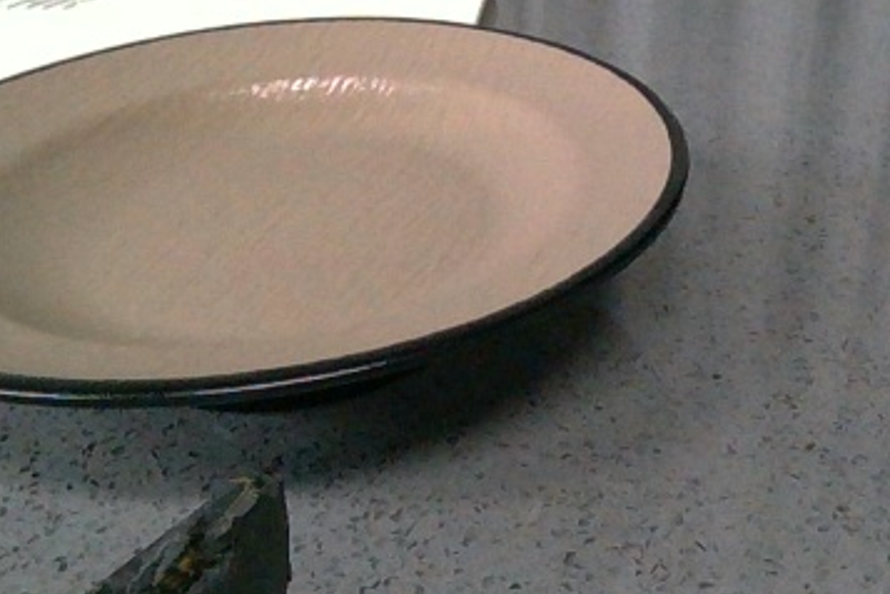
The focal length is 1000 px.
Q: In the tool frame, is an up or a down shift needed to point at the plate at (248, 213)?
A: down
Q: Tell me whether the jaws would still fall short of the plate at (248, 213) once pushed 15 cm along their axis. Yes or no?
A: yes
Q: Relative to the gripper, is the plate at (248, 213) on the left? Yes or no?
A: yes
